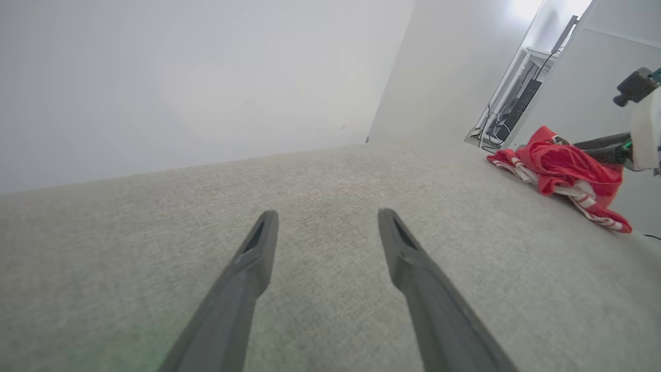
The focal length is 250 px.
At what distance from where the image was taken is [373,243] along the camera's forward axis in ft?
0.619

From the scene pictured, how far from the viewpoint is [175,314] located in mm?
117

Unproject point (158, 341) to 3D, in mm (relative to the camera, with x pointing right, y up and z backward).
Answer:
(-73, -71, -107)

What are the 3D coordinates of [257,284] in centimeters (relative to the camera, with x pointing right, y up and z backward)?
(-2.3, -3.5, -8.3)

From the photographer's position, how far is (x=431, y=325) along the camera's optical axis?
0.070 meters

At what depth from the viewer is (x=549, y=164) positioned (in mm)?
369

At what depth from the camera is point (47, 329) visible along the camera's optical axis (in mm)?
99

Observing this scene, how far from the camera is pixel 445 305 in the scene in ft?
0.245

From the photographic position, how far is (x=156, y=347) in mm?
105

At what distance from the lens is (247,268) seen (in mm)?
81

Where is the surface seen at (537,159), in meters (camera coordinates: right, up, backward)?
(0.317, 0.025, -0.372)

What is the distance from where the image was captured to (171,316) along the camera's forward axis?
11.6cm
